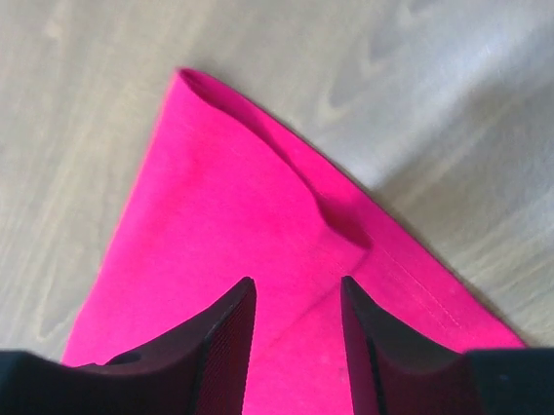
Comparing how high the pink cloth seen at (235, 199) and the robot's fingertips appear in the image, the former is higher.
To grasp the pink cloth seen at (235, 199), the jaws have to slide left.
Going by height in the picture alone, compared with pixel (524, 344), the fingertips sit higher.
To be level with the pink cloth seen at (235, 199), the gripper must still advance 2.8 inches.
